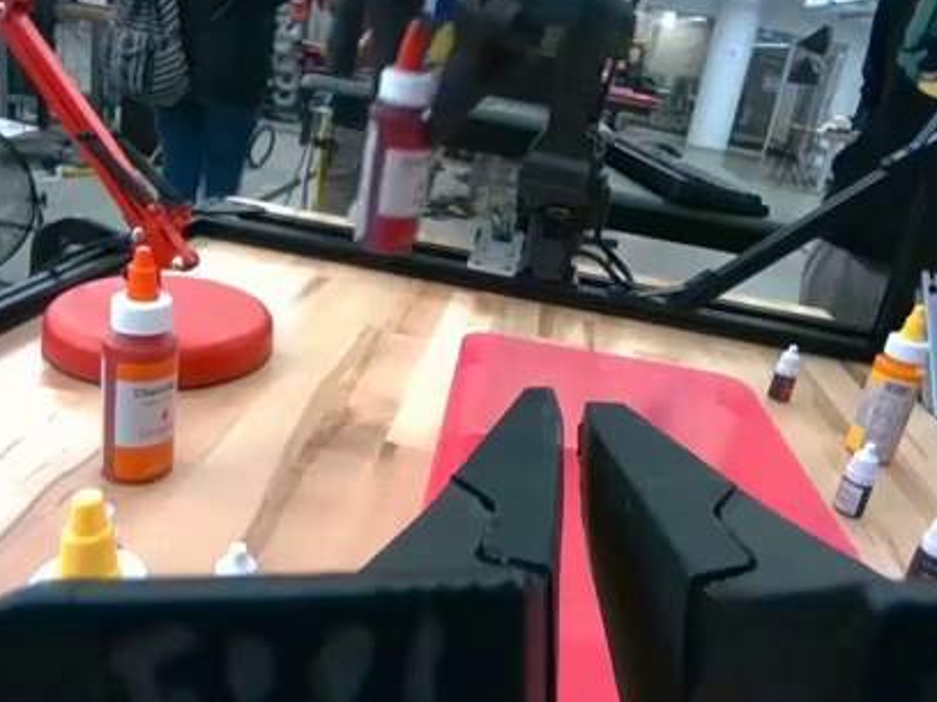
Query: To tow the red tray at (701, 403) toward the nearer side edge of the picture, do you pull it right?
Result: yes
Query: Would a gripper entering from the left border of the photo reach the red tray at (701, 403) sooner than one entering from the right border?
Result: no
